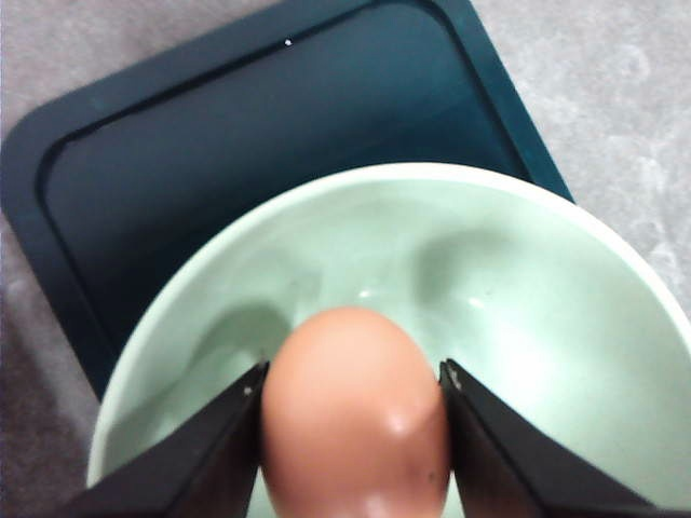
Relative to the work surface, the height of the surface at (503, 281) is 0.027 m.
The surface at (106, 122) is 0.000 m above the work surface.
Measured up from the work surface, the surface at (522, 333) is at 0.020 m.
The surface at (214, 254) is 0.061 m above the work surface.
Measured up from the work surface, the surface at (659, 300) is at 0.061 m.
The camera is 0.163 m above the work surface.
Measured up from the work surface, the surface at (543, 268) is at 0.041 m.
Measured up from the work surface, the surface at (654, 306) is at 0.060 m.
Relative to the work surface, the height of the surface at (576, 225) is 0.059 m.
